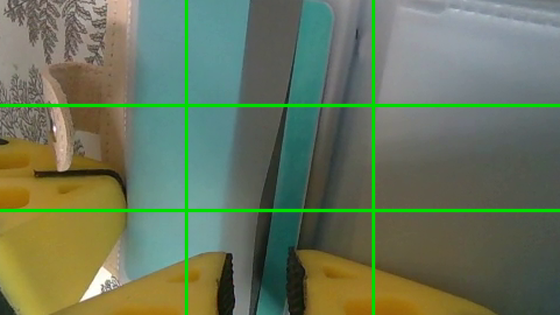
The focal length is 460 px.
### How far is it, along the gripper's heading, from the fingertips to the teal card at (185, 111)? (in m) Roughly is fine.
0.03

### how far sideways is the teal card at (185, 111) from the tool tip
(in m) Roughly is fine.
left by 0.02

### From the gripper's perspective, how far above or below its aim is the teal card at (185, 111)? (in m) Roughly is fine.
up by 0.02

